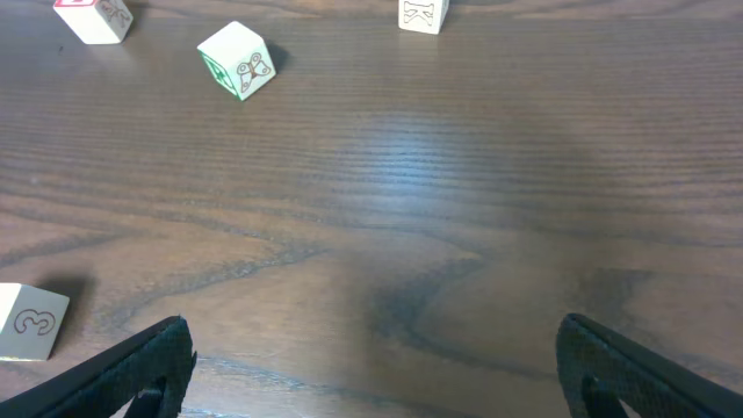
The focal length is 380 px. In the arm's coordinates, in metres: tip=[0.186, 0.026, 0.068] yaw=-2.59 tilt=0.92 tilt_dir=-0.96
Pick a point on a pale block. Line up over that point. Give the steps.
Pale block: pixel (99, 19)
Spot straight below the gripper: (381, 372)
Gap right in the image ≈ -0.191 m
Gap up in the image ≈ 0.221 m
Image right, in the arm's axes = (cos(yaw), sin(yaw)) = (cos(-2.59), sin(-2.59)) = (-0.852, -0.524)
Image up, in the arm's axes = (-sin(yaw), cos(yaw)) = (0.524, -0.852)
Move = gap right × image right + gap up × image up = -0.191 × (-0.852, -0.524) + 0.221 × (0.524, -0.852) = (0.279, -0.088) m
Goal = tip + move = (0.186, 0.026) + (0.279, -0.088) = (0.465, -0.062) m
Length of the move = √(0.279² + (-0.088)²) = 0.293 m
Lined up before moving (within 0.02 m)? 0.293 ≥ 0.02, so no
